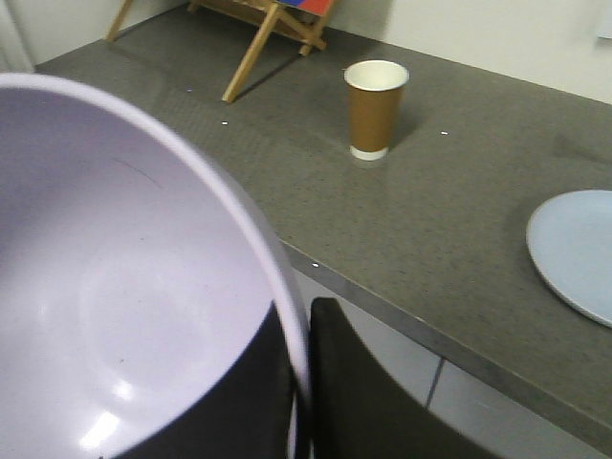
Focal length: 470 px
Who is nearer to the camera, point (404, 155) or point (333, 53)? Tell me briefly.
point (404, 155)
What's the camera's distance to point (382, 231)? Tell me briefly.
Looks like 644 mm.
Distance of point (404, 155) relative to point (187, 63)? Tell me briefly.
Approximately 559 mm.
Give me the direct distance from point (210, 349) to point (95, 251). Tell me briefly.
About 53 mm, straight-line.
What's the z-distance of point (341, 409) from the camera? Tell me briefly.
Depth: 72 mm.
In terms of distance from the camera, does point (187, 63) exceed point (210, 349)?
yes
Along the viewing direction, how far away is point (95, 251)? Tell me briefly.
165 mm, roughly.
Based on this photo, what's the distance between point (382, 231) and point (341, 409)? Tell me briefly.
My estimate is 581 mm.
